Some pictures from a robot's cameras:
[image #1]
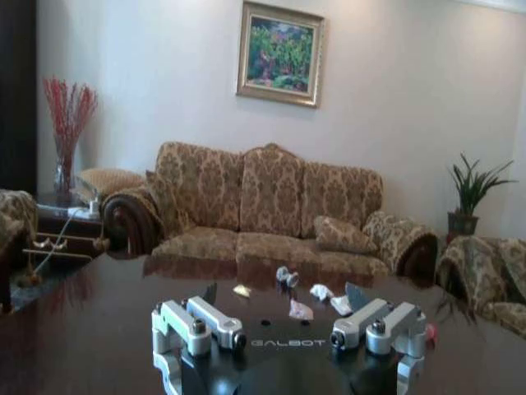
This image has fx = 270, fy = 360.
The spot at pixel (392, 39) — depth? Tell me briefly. Estimated at 2.69 m.
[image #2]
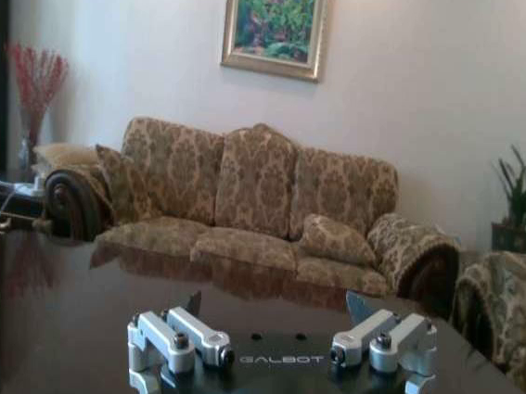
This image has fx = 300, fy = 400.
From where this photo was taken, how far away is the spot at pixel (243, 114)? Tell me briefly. About 2.50 m.
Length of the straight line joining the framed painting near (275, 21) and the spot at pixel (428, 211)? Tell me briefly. My estimate is 1.71 m.
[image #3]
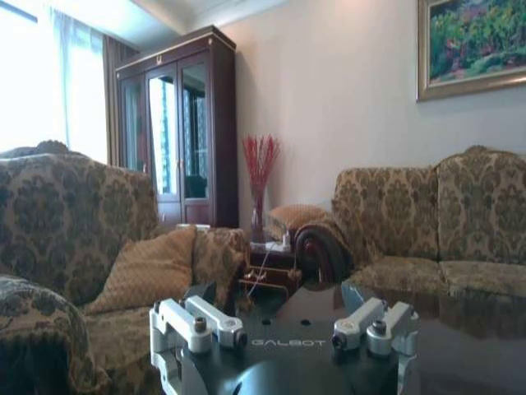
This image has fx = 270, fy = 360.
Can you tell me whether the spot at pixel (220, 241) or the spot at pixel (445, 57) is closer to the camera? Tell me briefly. The spot at pixel (220, 241) is nearer.
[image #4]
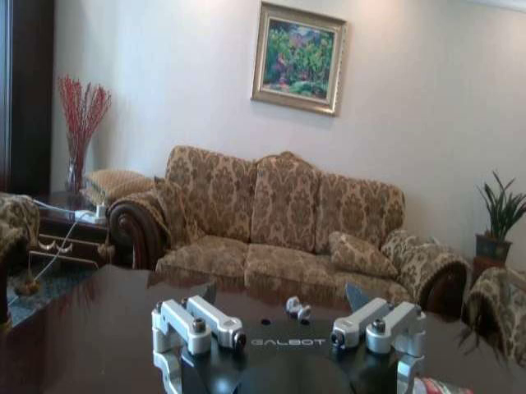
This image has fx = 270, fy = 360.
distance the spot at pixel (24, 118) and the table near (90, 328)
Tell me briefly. 2.15 m or so.
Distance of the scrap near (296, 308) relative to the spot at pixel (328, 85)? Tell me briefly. About 1.91 m apart.
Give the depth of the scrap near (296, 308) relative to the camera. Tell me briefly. 1.05 m.
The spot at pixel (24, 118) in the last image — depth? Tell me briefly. Its depth is about 2.18 m.
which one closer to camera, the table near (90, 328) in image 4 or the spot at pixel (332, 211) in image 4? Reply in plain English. The table near (90, 328) in image 4, by the look of it.
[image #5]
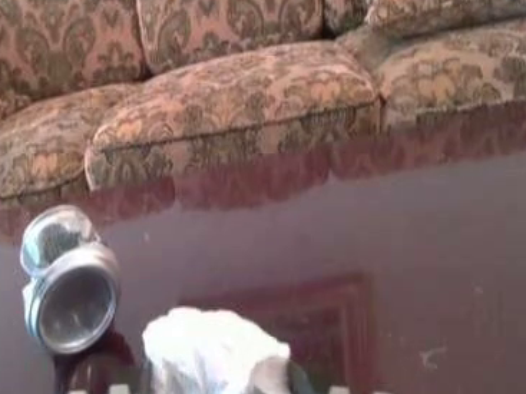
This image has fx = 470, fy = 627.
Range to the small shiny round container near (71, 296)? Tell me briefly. It's 0.27 m away.
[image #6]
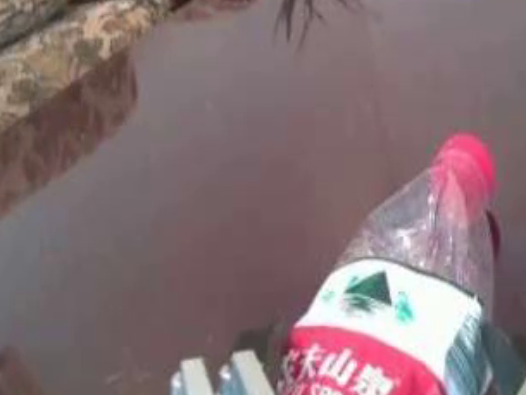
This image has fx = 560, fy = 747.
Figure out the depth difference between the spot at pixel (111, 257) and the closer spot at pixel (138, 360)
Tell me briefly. About 0.09 m further away.
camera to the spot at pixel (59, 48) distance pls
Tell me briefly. 1.12 m from the camera.
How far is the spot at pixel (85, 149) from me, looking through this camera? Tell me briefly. Estimated at 0.57 m.
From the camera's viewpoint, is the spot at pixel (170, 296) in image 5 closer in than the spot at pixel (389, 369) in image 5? No.
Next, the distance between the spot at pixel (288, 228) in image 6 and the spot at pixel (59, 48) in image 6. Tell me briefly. About 0.89 m apart.
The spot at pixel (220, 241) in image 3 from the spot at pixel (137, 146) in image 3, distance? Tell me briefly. Approximately 2.40 m.
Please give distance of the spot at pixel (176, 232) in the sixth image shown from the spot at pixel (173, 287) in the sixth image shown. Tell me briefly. About 0.05 m.
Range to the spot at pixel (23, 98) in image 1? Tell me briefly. About 2.30 m from the camera.
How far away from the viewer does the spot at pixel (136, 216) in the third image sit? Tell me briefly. Around 1.57 m.
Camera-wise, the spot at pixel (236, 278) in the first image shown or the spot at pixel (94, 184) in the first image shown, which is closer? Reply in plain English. The spot at pixel (236, 278) in the first image shown, by the look of it.
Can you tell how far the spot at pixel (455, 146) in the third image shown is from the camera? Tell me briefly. Maybe 2.12 m.
